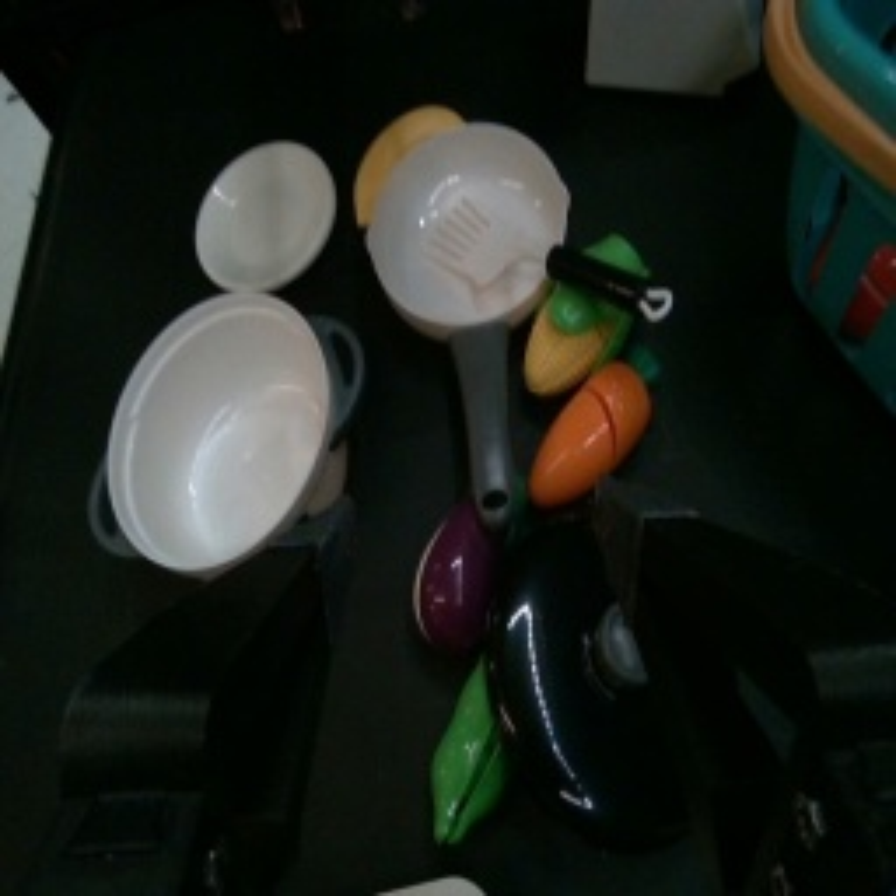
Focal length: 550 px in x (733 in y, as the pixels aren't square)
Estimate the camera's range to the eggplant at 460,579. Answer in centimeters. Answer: Approximately 26.3 cm.
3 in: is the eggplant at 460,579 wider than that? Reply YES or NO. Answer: NO
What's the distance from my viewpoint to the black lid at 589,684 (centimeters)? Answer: About 23.0 cm.
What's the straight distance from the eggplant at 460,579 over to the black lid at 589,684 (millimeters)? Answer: About 69 mm.
